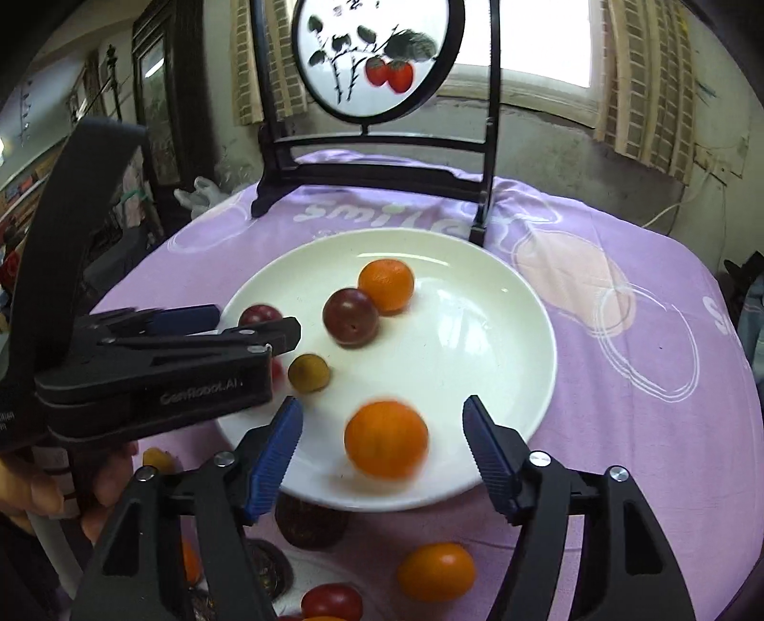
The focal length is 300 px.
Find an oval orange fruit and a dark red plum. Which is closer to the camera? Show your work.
Oval orange fruit: pixel (436, 571), depth ~ 10.0 cm
Dark red plum: pixel (351, 324), depth ~ 20.4 cm
Compare the depths: 10.0 < 20.4
Closer: oval orange fruit
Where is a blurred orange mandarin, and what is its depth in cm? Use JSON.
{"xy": [386, 440], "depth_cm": 13.0}
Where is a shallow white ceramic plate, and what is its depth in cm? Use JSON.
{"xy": [502, 306], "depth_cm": 22.9}
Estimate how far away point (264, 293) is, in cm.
25.2
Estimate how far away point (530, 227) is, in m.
0.330
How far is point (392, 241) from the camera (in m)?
0.288
